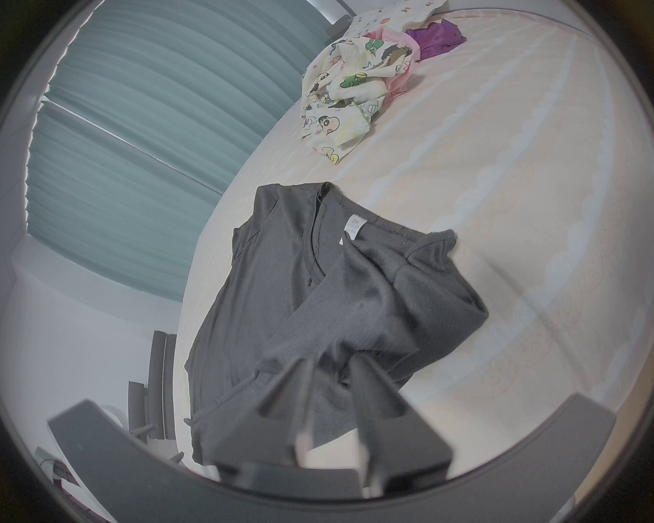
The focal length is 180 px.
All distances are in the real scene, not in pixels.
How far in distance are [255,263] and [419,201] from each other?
0.810 ft

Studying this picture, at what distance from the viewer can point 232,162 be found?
1.256 metres

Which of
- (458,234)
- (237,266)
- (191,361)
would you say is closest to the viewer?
(458,234)

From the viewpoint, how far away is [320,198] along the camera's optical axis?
0.217 meters

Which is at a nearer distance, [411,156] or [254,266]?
[411,156]

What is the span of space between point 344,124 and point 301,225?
15.3 centimetres

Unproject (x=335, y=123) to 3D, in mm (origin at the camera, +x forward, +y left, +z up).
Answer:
(211, -12, 195)

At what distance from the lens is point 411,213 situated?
0.439 ft

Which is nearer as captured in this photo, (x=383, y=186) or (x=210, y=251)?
(x=383, y=186)

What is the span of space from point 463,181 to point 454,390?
0.474ft

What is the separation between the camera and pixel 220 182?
132.1 cm

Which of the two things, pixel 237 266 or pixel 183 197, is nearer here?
pixel 237 266

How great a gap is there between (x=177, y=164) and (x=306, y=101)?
58.12 inches

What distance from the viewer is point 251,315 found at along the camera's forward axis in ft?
0.760

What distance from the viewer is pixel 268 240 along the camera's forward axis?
0.271m

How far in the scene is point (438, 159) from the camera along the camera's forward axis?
0.131m

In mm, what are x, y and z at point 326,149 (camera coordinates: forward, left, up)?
(240, 1, 169)

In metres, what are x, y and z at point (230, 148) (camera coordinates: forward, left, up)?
(1.173, 0.776, 0.915)

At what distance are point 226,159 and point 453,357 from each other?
5.603 feet

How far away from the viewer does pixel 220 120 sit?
0.994 meters

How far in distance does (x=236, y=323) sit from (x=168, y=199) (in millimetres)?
1756

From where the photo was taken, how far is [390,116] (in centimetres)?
19.7

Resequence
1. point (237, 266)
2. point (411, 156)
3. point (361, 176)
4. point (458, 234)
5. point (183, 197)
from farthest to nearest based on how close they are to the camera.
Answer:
1. point (183, 197)
2. point (237, 266)
3. point (361, 176)
4. point (411, 156)
5. point (458, 234)
